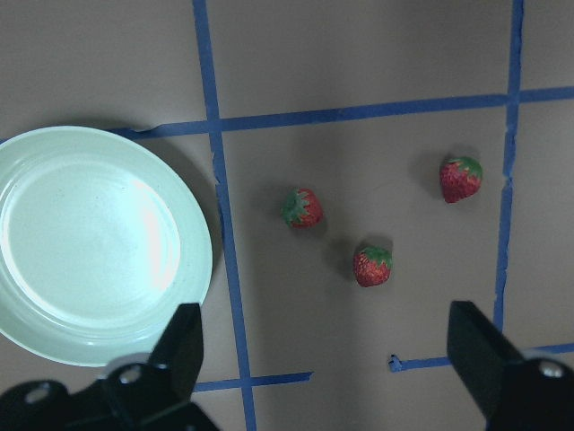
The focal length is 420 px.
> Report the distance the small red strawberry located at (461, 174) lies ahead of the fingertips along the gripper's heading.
175 mm
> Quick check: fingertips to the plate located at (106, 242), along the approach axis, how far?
176 mm
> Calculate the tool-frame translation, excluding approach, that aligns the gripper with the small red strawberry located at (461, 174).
113 mm to the right, then 34 mm up
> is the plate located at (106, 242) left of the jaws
yes
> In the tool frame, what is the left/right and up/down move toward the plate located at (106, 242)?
167 mm to the left, then 22 mm down
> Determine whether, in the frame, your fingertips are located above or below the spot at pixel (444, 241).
below
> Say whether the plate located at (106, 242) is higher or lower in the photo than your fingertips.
higher
